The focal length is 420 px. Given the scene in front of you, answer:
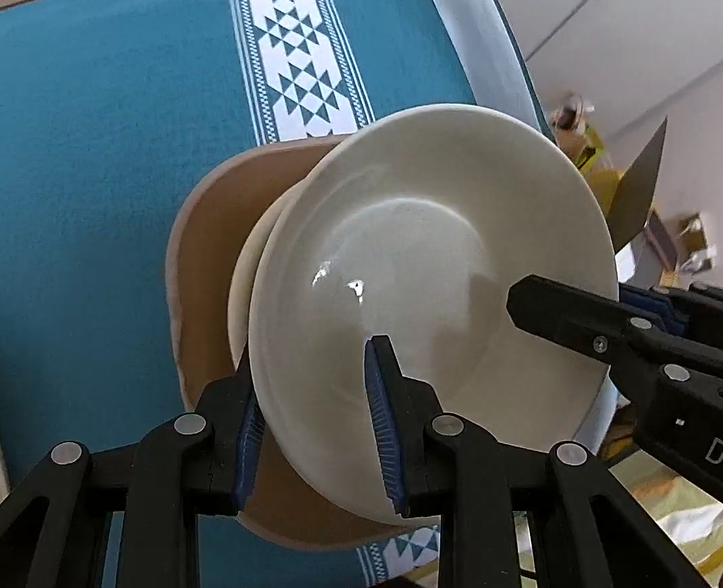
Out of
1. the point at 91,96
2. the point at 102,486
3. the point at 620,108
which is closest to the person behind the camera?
the point at 102,486

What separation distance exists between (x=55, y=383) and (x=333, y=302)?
0.118 meters

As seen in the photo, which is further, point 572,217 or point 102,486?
point 572,217

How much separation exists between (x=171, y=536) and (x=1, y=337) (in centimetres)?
14.2

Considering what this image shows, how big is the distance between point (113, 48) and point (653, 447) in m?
0.263

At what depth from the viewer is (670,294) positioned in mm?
121

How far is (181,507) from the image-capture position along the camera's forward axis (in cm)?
5.7

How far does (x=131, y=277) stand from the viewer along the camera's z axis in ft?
0.488

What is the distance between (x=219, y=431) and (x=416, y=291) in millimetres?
84

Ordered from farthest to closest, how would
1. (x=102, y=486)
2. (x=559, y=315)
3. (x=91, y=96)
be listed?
(x=91, y=96)
(x=559, y=315)
(x=102, y=486)

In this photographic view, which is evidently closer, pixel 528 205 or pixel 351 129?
pixel 528 205

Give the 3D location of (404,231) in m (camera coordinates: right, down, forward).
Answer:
(0.014, -0.020, 0.135)

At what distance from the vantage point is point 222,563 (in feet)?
0.461

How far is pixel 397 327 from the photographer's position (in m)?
0.141

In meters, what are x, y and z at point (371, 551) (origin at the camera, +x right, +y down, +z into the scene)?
(0.007, 0.115, 0.160)

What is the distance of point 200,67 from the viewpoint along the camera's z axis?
17.0cm

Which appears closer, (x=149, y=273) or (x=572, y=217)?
(x=572, y=217)

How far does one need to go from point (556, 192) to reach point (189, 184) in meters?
0.143

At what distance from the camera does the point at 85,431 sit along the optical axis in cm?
13.3

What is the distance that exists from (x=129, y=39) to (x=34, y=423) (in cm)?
19.0

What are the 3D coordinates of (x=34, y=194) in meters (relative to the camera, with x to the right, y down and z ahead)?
(-0.142, -0.041, 0.137)

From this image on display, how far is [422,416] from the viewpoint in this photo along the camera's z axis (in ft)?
0.280

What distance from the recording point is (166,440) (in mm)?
69
